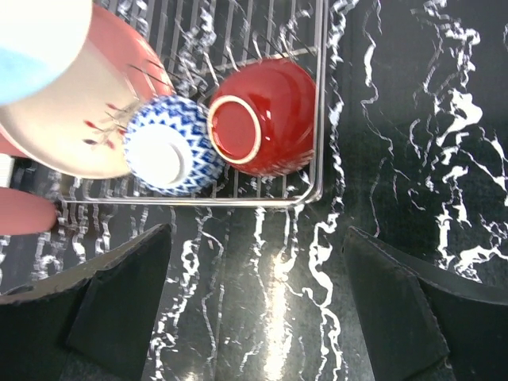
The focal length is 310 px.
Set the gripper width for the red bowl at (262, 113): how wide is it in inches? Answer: 3.7 inches.
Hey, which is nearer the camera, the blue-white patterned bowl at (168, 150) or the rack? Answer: The blue-white patterned bowl.
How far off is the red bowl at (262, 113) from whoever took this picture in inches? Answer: 10.0 inches.
